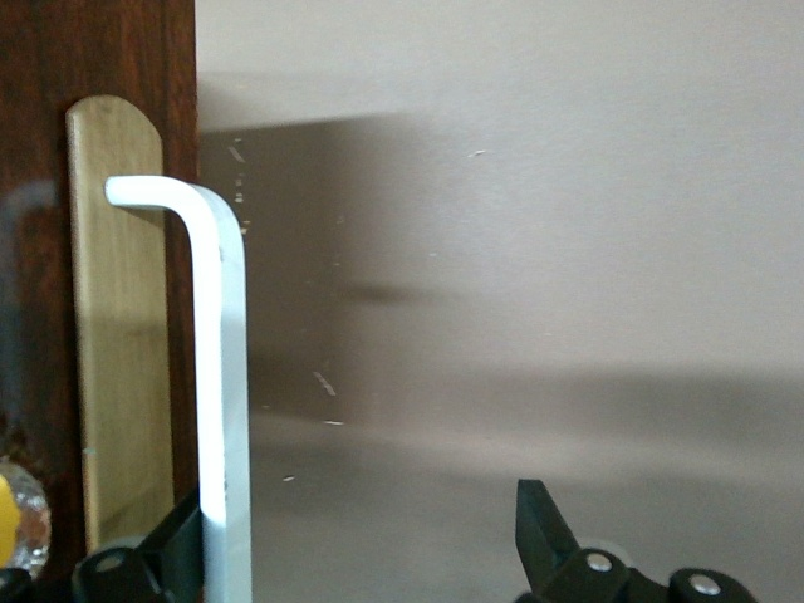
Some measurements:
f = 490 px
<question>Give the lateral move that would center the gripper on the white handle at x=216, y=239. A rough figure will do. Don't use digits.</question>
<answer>Left by three centimetres.</answer>
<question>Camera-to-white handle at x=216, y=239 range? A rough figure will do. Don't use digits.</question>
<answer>Eleven centimetres.</answer>
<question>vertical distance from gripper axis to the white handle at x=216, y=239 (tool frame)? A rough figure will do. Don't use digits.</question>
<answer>Up by eight centimetres.</answer>
